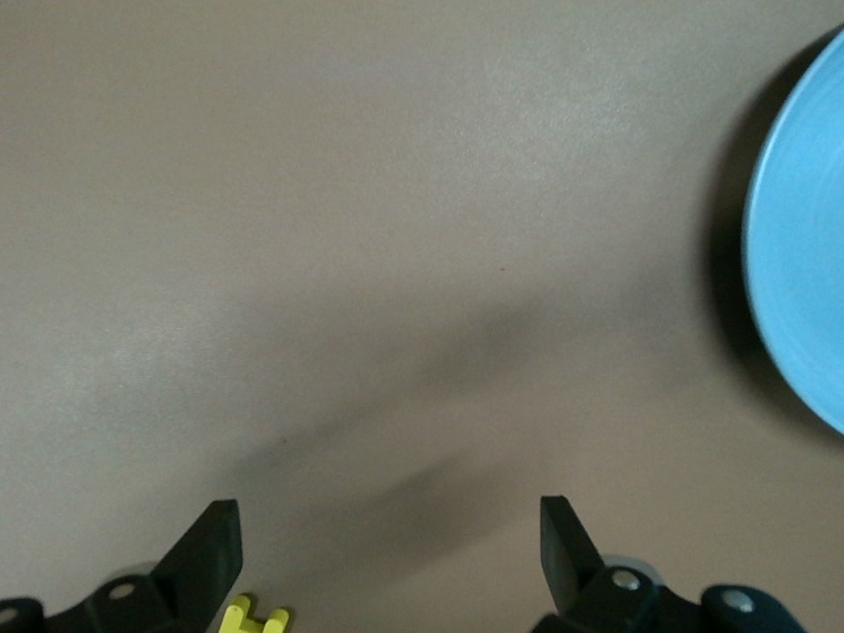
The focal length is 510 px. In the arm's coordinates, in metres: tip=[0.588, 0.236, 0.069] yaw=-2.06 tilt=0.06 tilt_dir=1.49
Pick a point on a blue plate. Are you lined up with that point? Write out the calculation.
Blue plate: at (795, 201)
Going straight down, the gripper lands at: (409, 425)
Gap right in the picture: about 0.163 m
Gap up in the picture: about 0.099 m
Picture right, in the arm's axes = (cos(yaw), sin(yaw)) = (cos(-2.06), sin(-2.06)) = (-0.470, -0.883)
Picture up, in the arm's axes = (-sin(yaw), cos(yaw)) = (0.883, -0.470)
Move = gap right * picture right + gap up * picture up = 0.163 * (-0.470, -0.883) + 0.099 * (0.883, -0.470) = (0.011, -0.190) m
New position = tip + move = (0.588, 0.236) + (0.011, -0.190) = (0.599, 0.046) m
Length of the move = sqrt(0.011^2 + (-0.190)^2) = 0.190 m
Lined up (within 0.02 m)? 0.190 >= 0.02, so no
